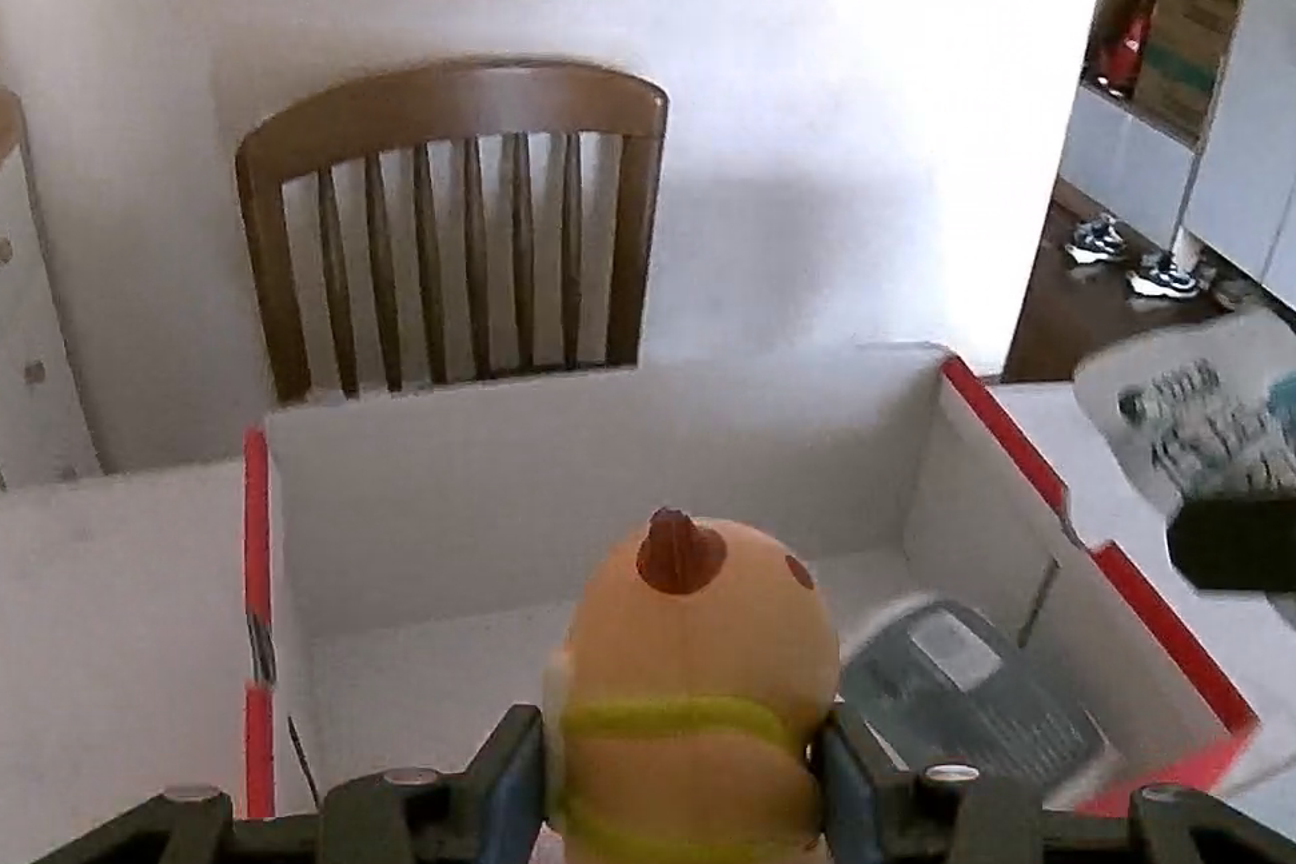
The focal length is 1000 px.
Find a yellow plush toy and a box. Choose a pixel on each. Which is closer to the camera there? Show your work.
Yellow plush toy: at (693, 675), depth ≈ 13.2 cm
Box: at (1191, 24), depth ≈ 222.3 cm
Compare the depths: 13.2 < 222.3
Closer to the camera: yellow plush toy
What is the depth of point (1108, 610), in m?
0.317
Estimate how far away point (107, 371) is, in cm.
103.1
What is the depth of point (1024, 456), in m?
0.357
